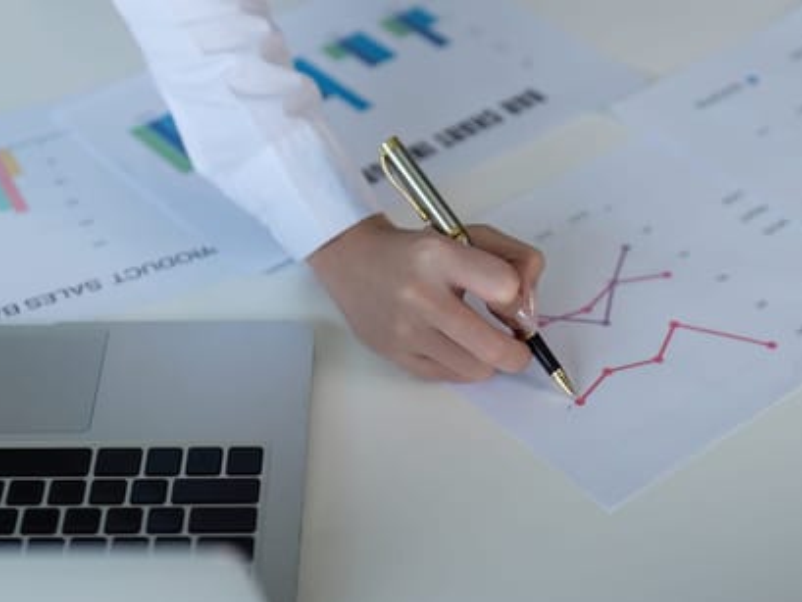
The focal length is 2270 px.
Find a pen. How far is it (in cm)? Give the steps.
Pixel: (457, 234)
Edges: (383, 144), (575, 397)
Size in the image = sqrt((575 - 383)^2 + (397 - 144)^2) = 318 px
Actual size ≈ 15.1 cm
Distance = focal length * actual size / size in the image = 2270 * 15.1 / 318 = 107.8 cm
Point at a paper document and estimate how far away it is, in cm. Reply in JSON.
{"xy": [683, 312], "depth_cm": 108.6}
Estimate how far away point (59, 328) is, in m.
1.075
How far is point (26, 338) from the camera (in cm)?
106.8
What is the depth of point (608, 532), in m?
0.986
